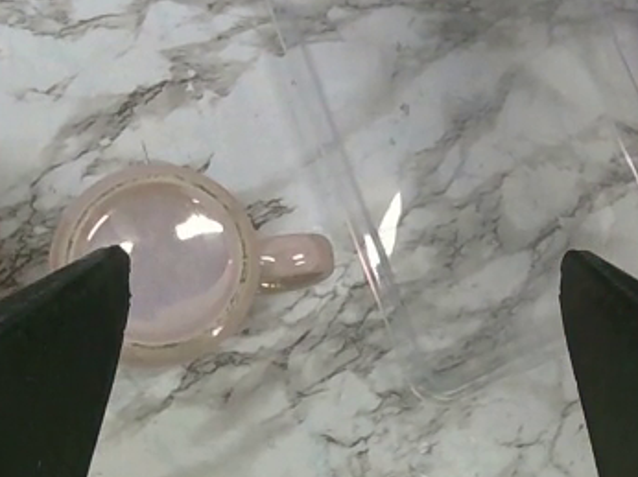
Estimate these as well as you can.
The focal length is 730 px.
After a left-right mirror of this image, would the mug at (x=200, y=256) sit in the left or right half? Format: JSON
Answer:
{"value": "right"}
Hit the mug at (x=200, y=256) sideways toward the nearest side edge of the frame. Which way is that, right or left? Format: JSON
Answer:
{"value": "left"}
